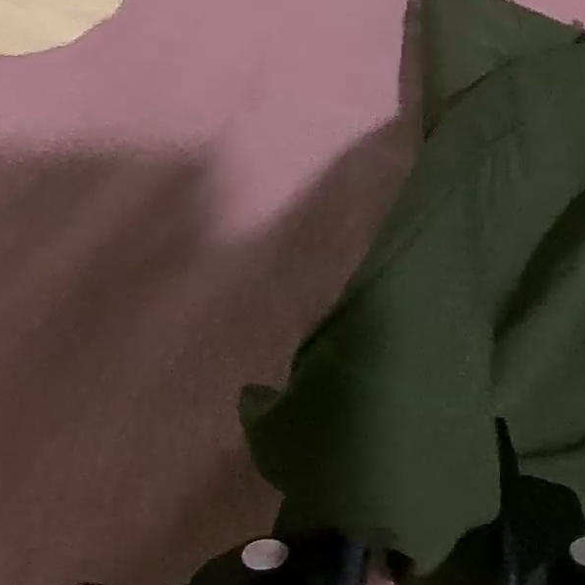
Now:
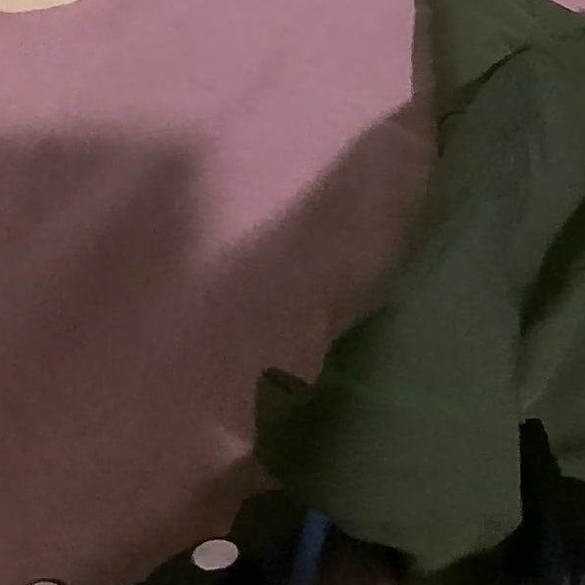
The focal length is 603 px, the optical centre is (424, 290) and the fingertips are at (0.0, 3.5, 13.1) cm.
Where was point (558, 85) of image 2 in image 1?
[543, 96]
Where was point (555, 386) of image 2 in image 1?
[533, 389]
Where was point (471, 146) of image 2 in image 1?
[442, 160]
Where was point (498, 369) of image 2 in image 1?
[470, 374]
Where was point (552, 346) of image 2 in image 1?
[529, 350]
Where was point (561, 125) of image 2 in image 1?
[547, 132]
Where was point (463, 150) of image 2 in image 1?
[434, 165]
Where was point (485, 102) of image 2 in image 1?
[462, 116]
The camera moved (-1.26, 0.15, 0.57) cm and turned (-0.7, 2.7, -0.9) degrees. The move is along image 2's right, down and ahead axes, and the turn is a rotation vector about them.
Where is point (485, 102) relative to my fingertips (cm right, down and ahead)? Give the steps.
In image 1: (462, 116)
Lens distortion: small
Corrected for the turn = (462, 116) rotated by (0.7, -2.7, 0.9) degrees = (436, 109)
Disparity in x = 436 − 485 = -49 px
Pixels from centre = 436 − 424 = 12 px
Depth = (focal length × move right − pixels from centre × move ahead) / disparity = (603 × (-1.26) − 12 × 0.57) / (-49) = (-759.78 − 6.84) / (-49) = -766.62 / (-49) = 15.6 cm
Right of the camera ≈ 1.7 cm
Down from the camera ≈ -5.1 cm
Offset = (right, down, depth) − fingertips = (1.7, -5.1, 15.6) − (0.0, 3.5, 13.1) = (1.7, -8.6, 2.5) cm
Between the fingers? no
